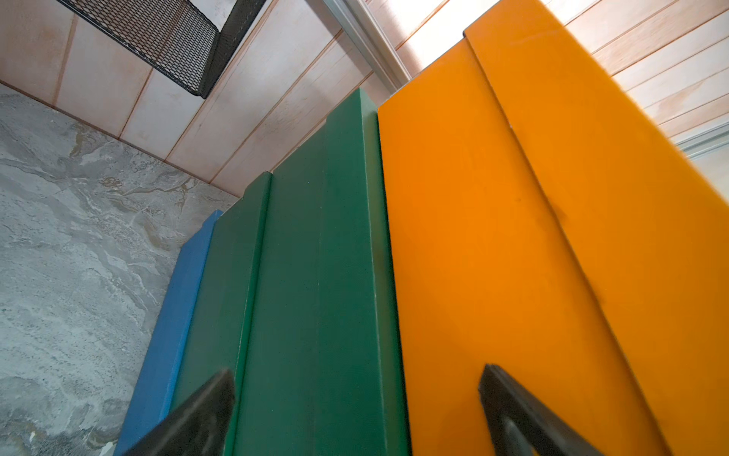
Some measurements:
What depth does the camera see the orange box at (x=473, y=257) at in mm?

116

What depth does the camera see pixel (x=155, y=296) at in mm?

355

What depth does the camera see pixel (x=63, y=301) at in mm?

288

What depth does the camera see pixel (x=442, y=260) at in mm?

126

